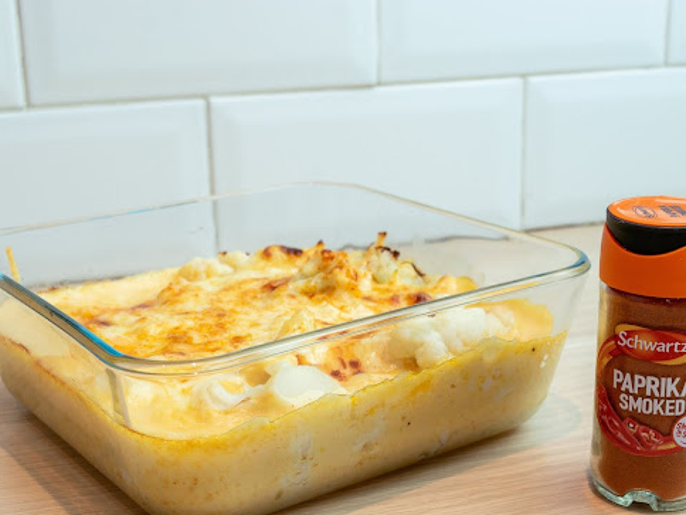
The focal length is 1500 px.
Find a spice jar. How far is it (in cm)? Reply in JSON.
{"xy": [661, 351], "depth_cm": 51.7}
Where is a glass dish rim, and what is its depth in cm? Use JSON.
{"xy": [271, 345], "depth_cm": 51.4}
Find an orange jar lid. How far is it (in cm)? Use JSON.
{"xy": [666, 247], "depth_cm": 50.6}
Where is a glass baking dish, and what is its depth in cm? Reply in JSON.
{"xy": [308, 430], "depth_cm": 53.3}
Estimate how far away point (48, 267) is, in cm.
70.3
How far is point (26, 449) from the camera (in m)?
0.61
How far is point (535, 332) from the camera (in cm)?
59.2
